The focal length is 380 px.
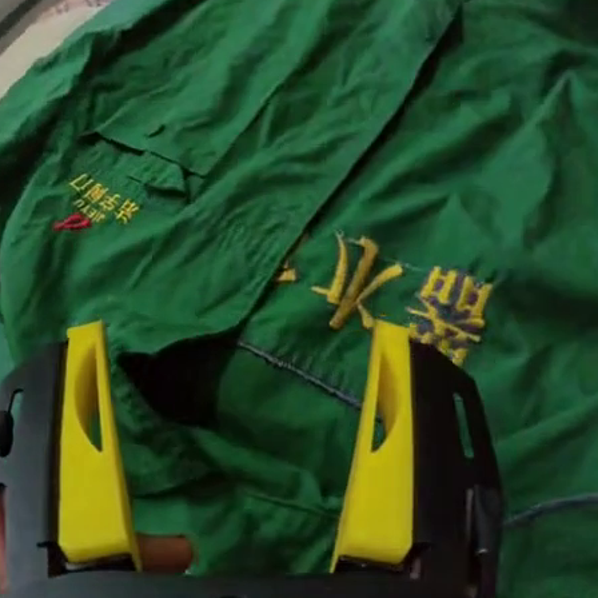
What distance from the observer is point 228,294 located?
238mm

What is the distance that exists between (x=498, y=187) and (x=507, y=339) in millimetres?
124

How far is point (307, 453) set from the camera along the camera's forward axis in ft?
0.667

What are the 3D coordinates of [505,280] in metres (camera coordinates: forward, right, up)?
(0.231, 0.137, 0.014)

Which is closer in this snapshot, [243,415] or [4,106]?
[243,415]

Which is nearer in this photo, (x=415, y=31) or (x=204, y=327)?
(x=204, y=327)

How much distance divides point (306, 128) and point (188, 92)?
0.425ft

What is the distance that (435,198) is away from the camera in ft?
0.846

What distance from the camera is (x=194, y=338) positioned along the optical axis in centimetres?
22.1

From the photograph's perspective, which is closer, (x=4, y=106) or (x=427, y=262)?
(x=427, y=262)

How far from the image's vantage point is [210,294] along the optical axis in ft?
0.786

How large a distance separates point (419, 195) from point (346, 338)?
115 millimetres

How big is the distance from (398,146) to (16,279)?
0.306m

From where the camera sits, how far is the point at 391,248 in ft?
0.802

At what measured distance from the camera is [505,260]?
0.782 feet

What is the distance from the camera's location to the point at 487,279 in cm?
23.4

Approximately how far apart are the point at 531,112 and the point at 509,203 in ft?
0.394

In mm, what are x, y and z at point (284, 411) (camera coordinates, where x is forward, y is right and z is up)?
(209, -7, -64)

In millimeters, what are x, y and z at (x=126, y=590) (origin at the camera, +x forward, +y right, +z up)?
(42, -25, -44)

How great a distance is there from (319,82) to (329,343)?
23.3cm

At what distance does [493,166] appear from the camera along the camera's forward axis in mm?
276
